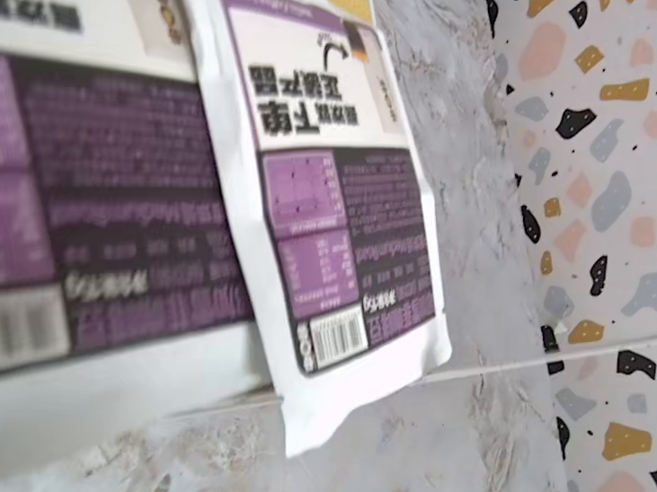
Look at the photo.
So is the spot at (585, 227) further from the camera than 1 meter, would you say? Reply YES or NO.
NO

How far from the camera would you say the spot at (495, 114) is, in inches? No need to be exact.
around 27 inches

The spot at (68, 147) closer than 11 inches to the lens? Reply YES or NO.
YES

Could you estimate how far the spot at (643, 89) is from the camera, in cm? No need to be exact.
around 69 centimeters

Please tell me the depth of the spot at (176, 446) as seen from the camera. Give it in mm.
around 305 millimeters

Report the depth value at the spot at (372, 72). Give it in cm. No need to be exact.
around 21 centimeters

